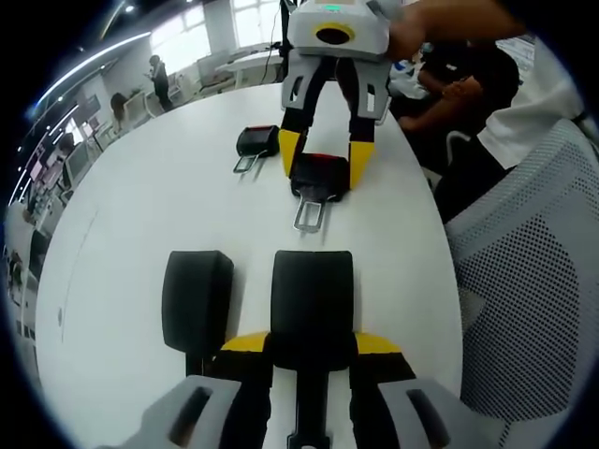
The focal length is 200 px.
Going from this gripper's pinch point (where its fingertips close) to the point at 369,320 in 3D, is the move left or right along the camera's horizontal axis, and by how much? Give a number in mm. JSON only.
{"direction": "right", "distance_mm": 41}

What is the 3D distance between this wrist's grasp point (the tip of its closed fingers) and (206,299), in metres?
0.073

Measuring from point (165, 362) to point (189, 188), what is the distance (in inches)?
7.61

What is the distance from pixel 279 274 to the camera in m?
0.110

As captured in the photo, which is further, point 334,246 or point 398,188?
point 398,188

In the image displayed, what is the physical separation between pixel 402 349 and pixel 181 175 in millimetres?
313

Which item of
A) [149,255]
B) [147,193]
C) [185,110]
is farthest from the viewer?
[185,110]

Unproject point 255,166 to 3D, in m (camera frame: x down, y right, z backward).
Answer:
(-0.084, -0.061, -0.218)

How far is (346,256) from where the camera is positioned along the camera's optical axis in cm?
11.2

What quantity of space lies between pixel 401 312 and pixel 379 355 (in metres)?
0.067

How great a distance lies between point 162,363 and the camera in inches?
4.34

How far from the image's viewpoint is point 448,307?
0.128 m

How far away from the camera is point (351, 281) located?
4.21 inches

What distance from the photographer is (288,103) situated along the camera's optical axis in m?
0.153

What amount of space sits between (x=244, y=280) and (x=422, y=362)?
0.504ft

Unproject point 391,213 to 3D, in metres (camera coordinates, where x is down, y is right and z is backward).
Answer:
(-0.023, 0.081, -0.177)

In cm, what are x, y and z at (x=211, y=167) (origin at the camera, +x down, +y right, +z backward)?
(-8.9, -12.2, -22.3)

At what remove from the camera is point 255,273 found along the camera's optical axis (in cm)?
15.1

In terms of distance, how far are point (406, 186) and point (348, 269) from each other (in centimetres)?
14.5

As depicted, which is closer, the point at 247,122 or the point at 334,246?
the point at 334,246

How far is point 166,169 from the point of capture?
236 millimetres

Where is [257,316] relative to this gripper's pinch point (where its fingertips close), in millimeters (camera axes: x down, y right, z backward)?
(0, -40, -19)

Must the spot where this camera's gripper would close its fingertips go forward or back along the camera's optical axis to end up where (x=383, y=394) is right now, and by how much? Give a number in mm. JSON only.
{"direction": "back", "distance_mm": 68}

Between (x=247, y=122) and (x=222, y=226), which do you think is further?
(x=247, y=122)

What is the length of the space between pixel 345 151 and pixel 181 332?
0.831 ft

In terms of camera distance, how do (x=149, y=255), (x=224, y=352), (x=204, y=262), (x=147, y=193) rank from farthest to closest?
(x=147, y=193)
(x=149, y=255)
(x=204, y=262)
(x=224, y=352)

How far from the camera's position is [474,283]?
12.6cm
